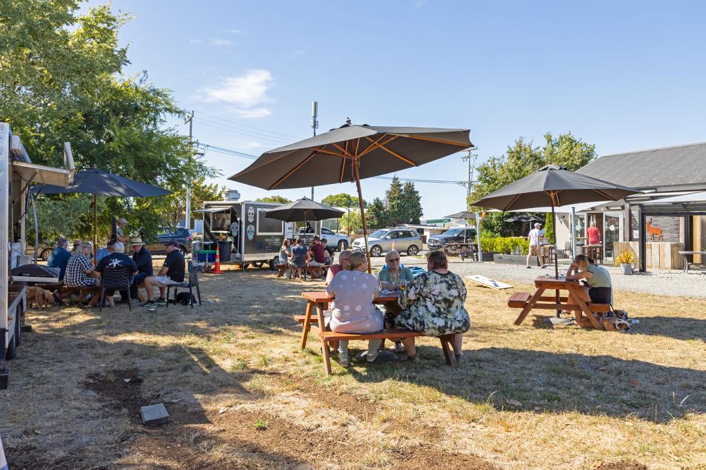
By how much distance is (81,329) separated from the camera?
680 cm

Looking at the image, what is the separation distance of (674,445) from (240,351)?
4.22m

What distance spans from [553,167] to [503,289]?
4461 millimetres

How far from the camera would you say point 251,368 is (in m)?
5.04

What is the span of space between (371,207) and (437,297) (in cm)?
5603

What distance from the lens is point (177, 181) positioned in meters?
16.2

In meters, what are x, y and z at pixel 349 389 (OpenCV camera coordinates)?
(-0.03, 1.36, 4.33)

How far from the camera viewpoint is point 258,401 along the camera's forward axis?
13.3 ft

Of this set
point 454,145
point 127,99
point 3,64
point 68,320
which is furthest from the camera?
point 127,99

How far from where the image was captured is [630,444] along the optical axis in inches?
126

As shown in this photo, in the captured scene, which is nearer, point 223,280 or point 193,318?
point 193,318

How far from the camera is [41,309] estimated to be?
27.2ft

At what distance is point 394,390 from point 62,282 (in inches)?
271

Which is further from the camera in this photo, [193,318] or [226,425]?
[193,318]

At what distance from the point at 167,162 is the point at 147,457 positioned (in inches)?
549

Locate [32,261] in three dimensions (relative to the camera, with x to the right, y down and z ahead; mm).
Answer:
(-5579, 461, 8570)

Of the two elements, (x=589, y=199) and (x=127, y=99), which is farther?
(x=127, y=99)

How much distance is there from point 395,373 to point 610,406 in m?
1.84

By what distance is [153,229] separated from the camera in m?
15.9

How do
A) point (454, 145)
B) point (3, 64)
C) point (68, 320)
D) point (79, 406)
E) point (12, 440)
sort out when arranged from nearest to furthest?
point (12, 440) < point (79, 406) < point (454, 145) < point (68, 320) < point (3, 64)

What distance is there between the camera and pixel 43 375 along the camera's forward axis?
4734 mm

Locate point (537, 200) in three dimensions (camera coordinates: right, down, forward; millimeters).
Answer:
(3361, -622, 8984)

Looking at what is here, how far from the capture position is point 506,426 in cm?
352
